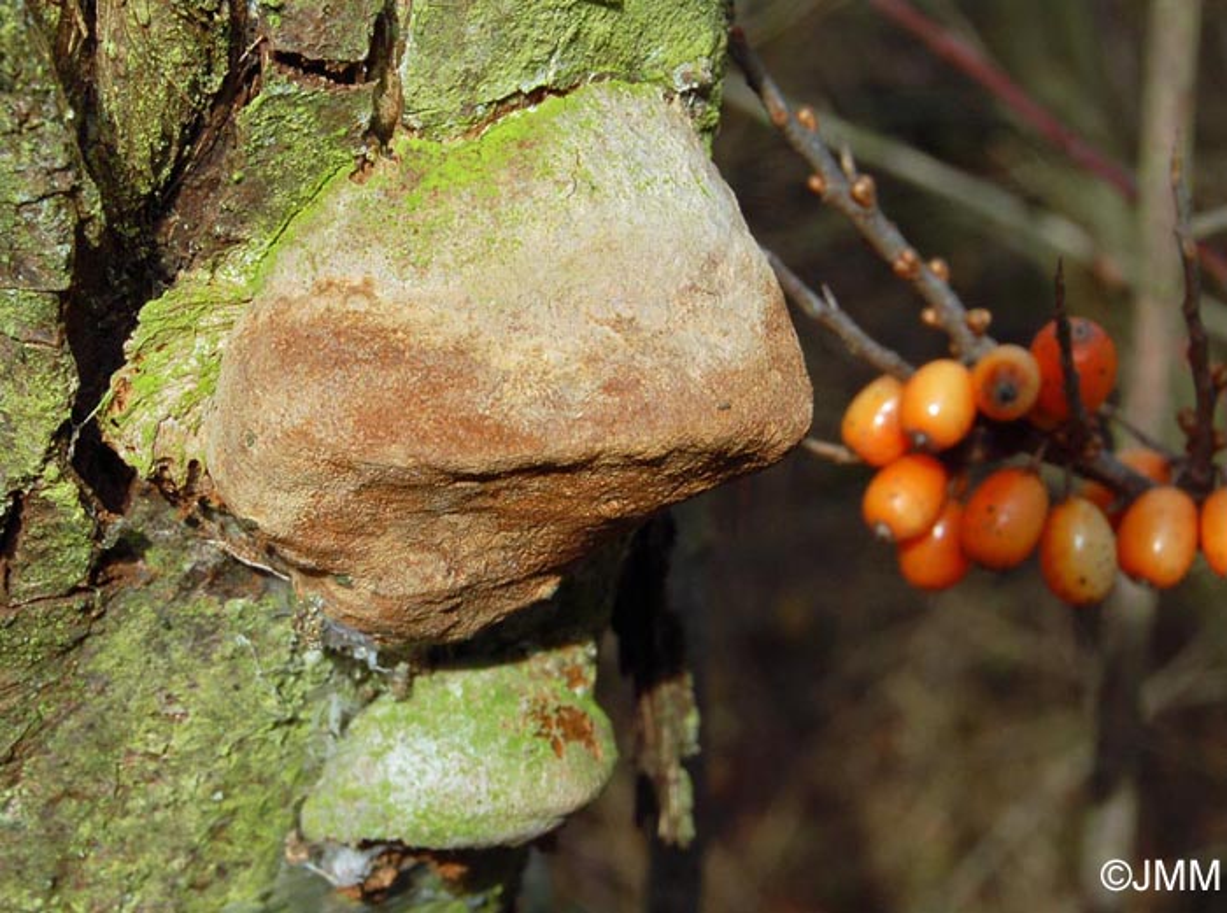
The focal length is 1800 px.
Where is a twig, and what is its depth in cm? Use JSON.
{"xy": [1196, 346], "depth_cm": 14.0}
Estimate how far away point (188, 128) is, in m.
0.114
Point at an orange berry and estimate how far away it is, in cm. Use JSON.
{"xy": [1078, 552], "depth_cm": 14.5}
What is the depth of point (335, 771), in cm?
12.7
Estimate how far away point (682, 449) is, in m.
0.109
